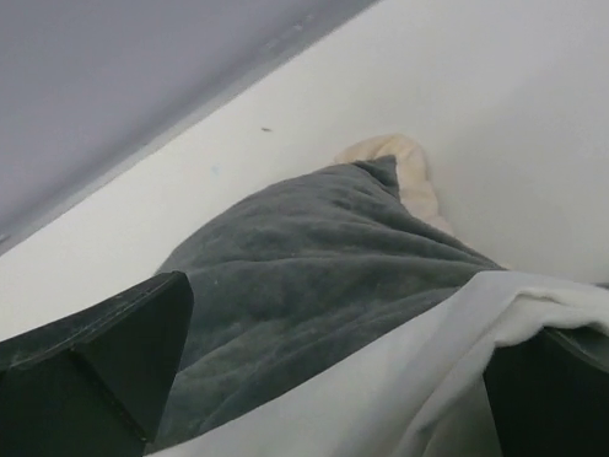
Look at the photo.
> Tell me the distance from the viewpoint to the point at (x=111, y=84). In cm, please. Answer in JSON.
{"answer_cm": 58.9}
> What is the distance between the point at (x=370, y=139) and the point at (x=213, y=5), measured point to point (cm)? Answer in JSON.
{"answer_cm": 24.9}
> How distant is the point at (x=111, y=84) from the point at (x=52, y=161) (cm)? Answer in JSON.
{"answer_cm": 12.7}
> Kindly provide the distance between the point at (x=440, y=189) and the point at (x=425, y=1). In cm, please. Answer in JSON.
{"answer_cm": 29.6}
